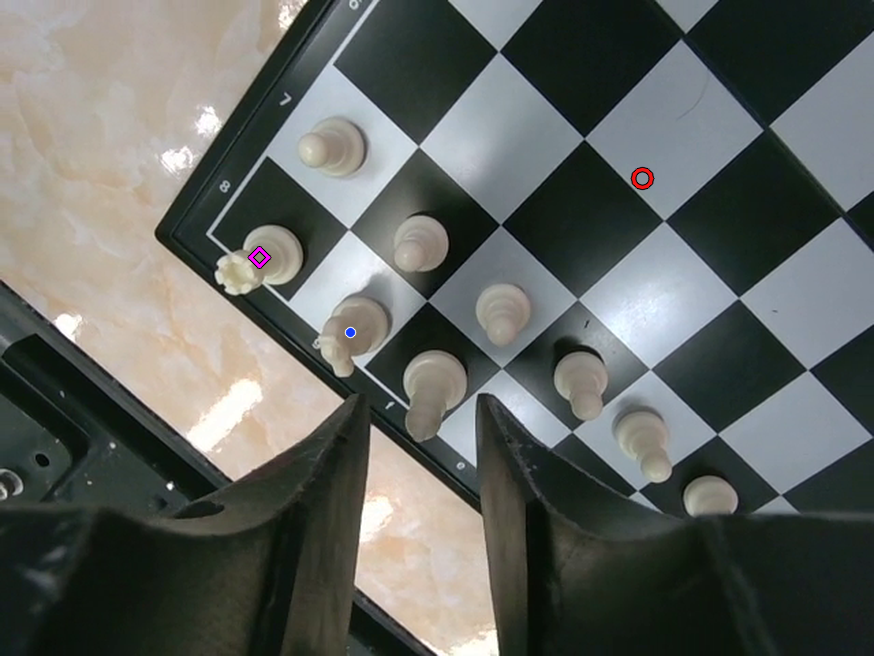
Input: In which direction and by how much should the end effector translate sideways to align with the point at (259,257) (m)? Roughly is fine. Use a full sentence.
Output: Centering the tool tip on the point at (259,257) calls for a sideways translation of 0.04 m to the left.
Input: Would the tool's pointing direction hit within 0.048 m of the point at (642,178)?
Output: no
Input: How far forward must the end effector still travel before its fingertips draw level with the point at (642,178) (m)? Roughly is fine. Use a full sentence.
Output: Along the tool axis, the point at (642,178) sits beyond the tool tip by 0.04 m.
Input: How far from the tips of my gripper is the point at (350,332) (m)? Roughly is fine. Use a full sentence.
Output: Distance from the claw tips to the point at (350,332) is estimated at 0.03 m.
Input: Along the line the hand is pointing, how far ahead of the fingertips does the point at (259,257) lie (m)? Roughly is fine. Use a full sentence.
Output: In the pointing direction, the distance still to close between the jaws and the point at (259,257) is 0.03 m.
